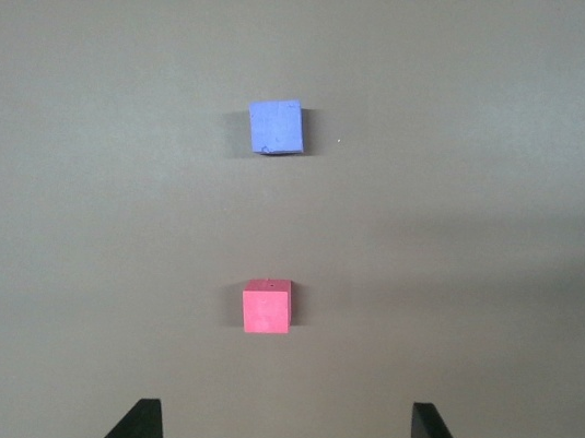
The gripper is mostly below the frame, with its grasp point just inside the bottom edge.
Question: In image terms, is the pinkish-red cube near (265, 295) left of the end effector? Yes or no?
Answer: yes

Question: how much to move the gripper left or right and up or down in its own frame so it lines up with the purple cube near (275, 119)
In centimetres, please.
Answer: Shift 3.8 cm to the left and 21.0 cm up.

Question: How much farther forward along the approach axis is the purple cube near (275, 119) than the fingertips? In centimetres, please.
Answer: Something like 36.9 cm.

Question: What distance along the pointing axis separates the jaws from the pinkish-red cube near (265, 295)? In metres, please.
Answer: 0.397 m ahead.

